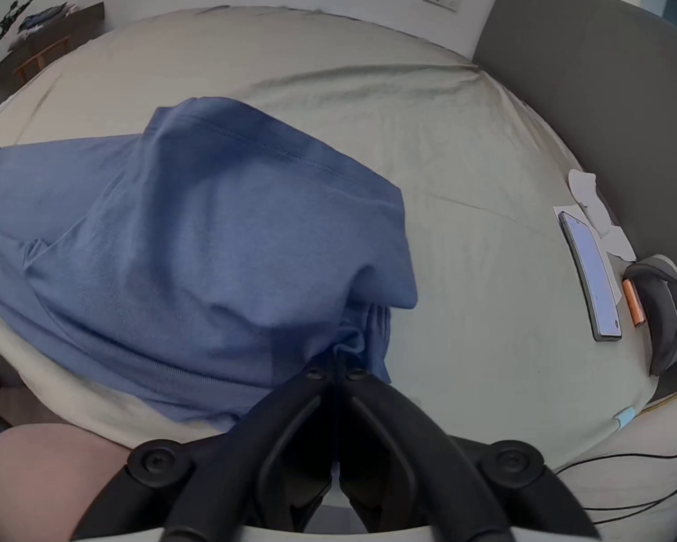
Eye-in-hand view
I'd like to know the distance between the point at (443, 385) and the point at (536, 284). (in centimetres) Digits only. 12.8
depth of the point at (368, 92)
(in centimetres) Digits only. 27.5
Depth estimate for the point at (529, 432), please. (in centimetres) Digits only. 11.6
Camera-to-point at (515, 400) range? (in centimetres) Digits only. 12.5
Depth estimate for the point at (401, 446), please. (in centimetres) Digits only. 5.5
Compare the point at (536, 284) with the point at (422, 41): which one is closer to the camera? point at (536, 284)
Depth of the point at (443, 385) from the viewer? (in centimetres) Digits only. 12.6
